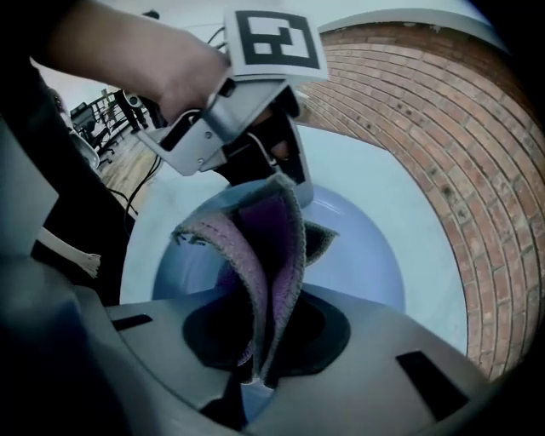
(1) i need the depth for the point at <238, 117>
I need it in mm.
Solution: 64 mm
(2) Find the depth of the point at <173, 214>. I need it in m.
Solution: 0.141 m
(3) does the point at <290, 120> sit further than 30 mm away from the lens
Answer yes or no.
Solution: Yes
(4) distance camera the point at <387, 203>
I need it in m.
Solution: 0.226 m
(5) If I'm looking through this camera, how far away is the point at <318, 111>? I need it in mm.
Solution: 909 mm
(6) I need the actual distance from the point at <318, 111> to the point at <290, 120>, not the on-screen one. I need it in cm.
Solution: 125.6 cm
